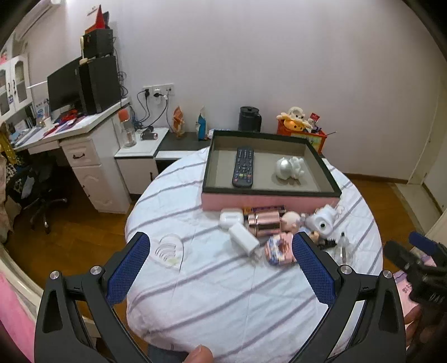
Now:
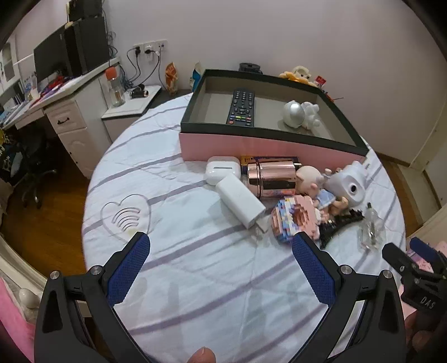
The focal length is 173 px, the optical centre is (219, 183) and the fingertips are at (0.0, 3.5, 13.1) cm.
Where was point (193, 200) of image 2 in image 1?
[212, 239]
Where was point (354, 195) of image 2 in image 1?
[323, 230]
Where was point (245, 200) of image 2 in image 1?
[247, 239]
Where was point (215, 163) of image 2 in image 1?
[226, 213]
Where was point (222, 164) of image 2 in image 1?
[231, 214]
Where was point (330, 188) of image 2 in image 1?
[307, 225]
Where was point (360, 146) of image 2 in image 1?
[335, 190]
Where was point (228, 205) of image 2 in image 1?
[236, 241]
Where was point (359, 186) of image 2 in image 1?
[327, 223]
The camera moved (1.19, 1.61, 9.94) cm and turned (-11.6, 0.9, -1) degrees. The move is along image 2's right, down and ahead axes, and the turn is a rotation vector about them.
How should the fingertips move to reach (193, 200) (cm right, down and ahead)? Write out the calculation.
Match in image 1: (212, 239)
Lens distortion: small
Corrected for the turn = (212, 239) rotated by (11.6, -0.9, 1) degrees = (209, 202)
Parallax in x = 209 − 193 = 16 px
Pixels from centre = 209 − 219 = -10 px
Depth = (focal length × move right − pixels from centre × move ahead) ÷ parallax = (173 × 1.19 − (-10) × 9.94) ÷ 16 = (205.87 − (-99.4)) ÷ 16 = 305.27 ÷ 16 = 19.1 cm
Right of the camera = (x − centre x) × depth ÷ focal length = (193 − 219) × 19.1 ÷ 173 = -2.9 cm
Down from the camera = (y − centre y) × depth ÷ focal length = (200 − 183) × 19.1 ÷ 173 = 1.9 cm
From the fingertips = (right, down, depth) − fingertips = (-2.9, 1.9, 19.1) − (0.0, 3.5, 13.1) = (-2.9, -1.6, 6.0) cm
If I closed now, would that point be between the fingertips? no
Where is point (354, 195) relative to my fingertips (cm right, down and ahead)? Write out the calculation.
Match in image 1: (323, 230)
Lens distortion: too large to triangulate
Depth by eye ≈ 15.3 cm
Right of the camera ≈ 15.5 cm
Down from the camera ≈ 1.4 cm
From the fingertips = (right, down, depth) − fingertips = (15.5, 1.4, 15.3) − (0.0, 3.5, 13.1) = (15.5, -2.1, 2.2) cm
If I closed now, would that point be between the fingertips? no
